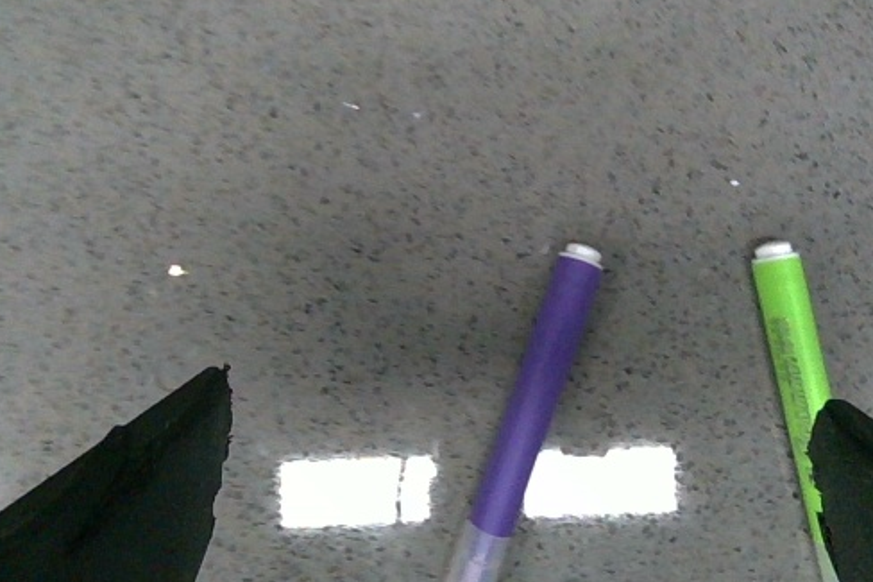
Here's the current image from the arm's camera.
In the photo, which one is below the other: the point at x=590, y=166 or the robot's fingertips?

The robot's fingertips

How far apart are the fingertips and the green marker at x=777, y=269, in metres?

Approx. 0.17 m

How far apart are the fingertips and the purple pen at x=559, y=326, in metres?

Approx. 0.13 m

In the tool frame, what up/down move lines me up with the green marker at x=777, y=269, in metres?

Down 0.06 m

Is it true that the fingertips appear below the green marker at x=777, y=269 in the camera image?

Yes

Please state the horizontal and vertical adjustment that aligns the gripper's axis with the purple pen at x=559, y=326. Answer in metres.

Right 0.02 m, then down 0.07 m

